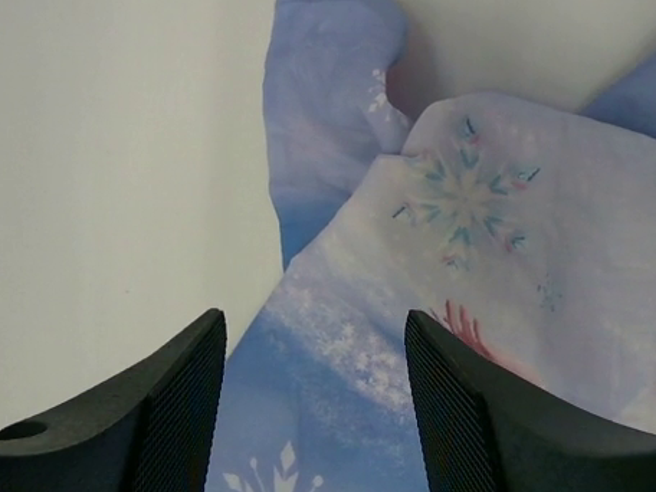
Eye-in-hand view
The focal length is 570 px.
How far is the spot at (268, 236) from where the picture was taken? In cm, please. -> 37.0 centimetres
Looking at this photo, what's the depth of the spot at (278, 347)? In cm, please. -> 36.8 centimetres
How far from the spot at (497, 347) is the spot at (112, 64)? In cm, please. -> 35.5 centimetres
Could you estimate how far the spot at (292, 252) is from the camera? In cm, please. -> 36.2 centimetres
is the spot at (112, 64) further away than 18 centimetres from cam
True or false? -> true
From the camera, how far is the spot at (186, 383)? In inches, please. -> 4.1 inches
